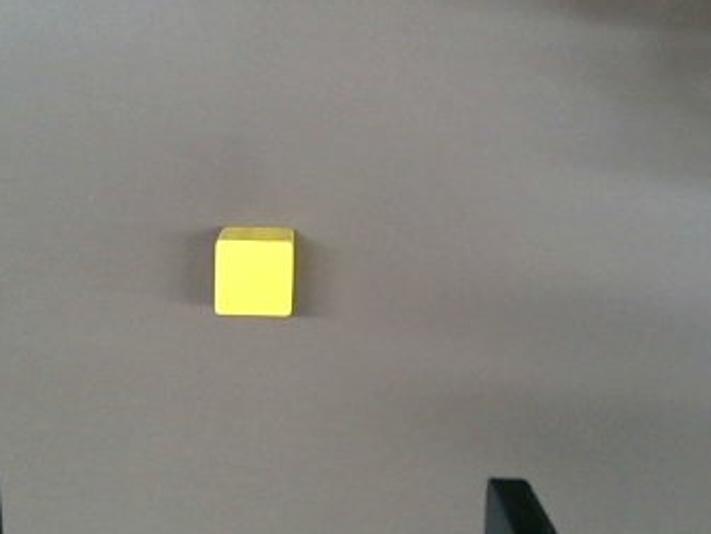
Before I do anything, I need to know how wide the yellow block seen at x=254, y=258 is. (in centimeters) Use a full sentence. To grasp the yellow block seen at x=254, y=258, the gripper must open about 4.9 centimeters.
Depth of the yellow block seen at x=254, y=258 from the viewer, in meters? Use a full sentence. The yellow block seen at x=254, y=258 lies at roughly 0.523 meters from the camera.
